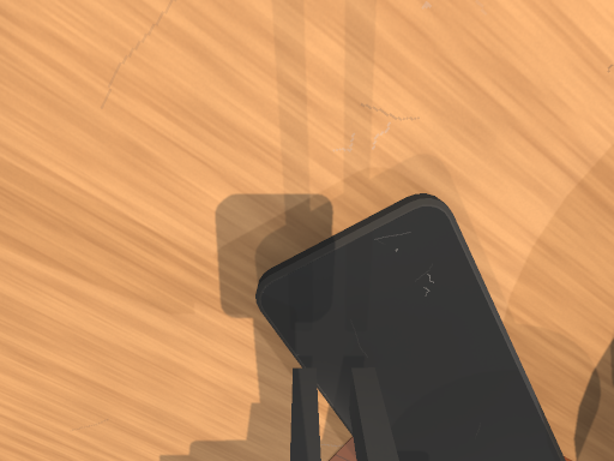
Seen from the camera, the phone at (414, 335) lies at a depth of 5 in.
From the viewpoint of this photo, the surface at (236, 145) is 4 in away.
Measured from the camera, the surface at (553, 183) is 5 in away.
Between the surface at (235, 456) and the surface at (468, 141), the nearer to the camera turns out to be the surface at (468, 141).
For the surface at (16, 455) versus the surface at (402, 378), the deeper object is the surface at (16, 455).
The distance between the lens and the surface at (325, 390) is 5 in.
